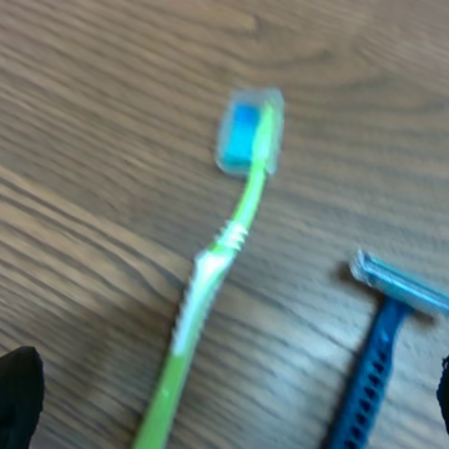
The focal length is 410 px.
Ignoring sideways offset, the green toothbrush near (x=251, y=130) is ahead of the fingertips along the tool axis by 94 millimeters.
